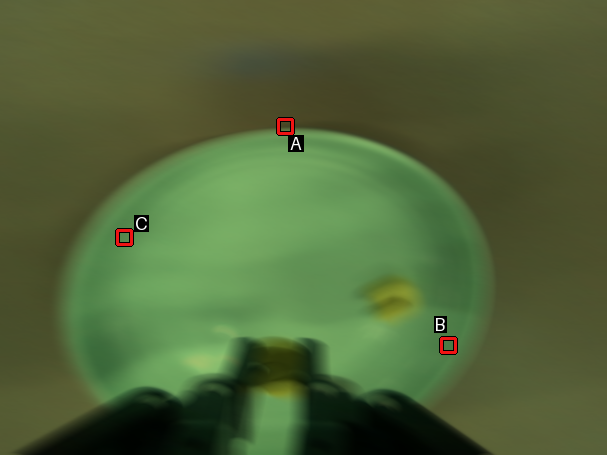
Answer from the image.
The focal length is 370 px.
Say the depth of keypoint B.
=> 203 millimetres.
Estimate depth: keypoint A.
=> 159 millimetres.
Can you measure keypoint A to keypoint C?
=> 84 millimetres.
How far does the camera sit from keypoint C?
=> 157 millimetres.
